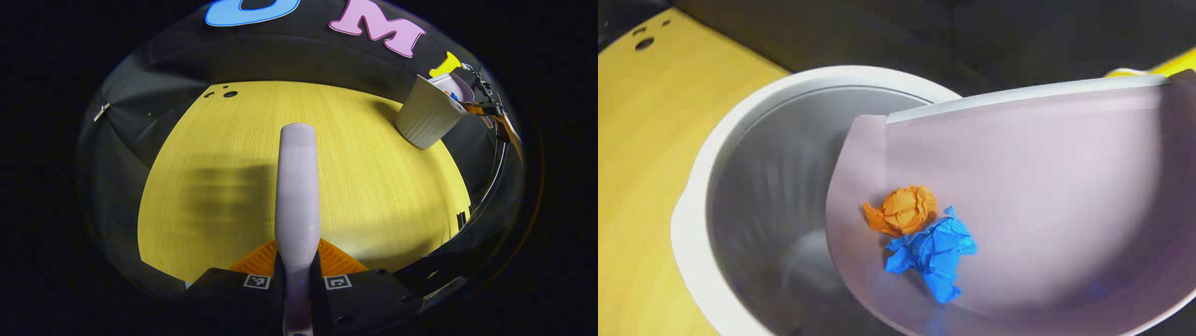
What's the spatial distance between the lilac dustpan @ column 1071, row 193 and the orange paper ball @ column 900, row 209 in centimeters? -> 9.1 centimetres
Guess how far the spot at column 908, row 149 is from the lens. Report lengths in centimeters. -> 20.4 centimetres
What distance is the lilac dustpan @ column 1071, row 193 from the camera at in centimeters? -> 14.5 centimetres
Can you measure the black cloth wall @ column 1081, row 1 to the spot at column 901, row 156 in centimeters? -> 20.6 centimetres
How far off is the spot at column 1178, row 200 from whoever took this picture in centimeters? -> 10.7 centimetres
What's the distance from my viewpoint to the black cloth wall @ column 1081, row 1 in centimeters? -> 20.7 centimetres
